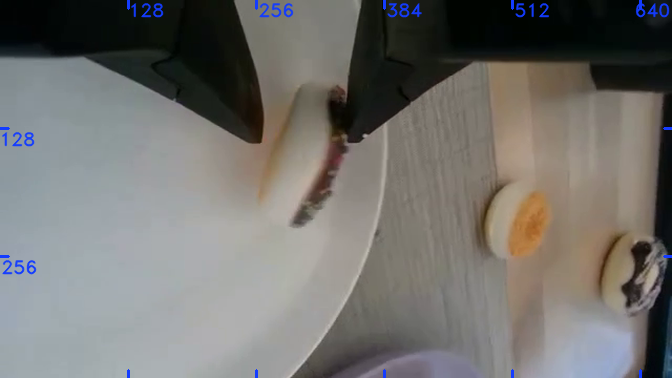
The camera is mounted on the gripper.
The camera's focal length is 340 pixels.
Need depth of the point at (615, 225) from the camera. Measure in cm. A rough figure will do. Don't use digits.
thirty-five centimetres
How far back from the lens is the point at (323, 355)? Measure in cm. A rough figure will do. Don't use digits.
eighteen centimetres
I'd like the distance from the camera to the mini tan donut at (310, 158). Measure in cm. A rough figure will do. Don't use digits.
ten centimetres
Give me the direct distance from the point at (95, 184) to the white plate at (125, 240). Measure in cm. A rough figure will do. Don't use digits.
two centimetres
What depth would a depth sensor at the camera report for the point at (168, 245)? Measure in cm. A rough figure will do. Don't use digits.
twelve centimetres
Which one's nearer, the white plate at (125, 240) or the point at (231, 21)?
the point at (231, 21)
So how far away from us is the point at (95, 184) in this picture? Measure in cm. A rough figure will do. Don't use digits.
eleven centimetres
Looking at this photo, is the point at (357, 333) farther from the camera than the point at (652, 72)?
no
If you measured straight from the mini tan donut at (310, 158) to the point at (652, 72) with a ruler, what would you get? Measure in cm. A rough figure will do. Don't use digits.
twenty-nine centimetres
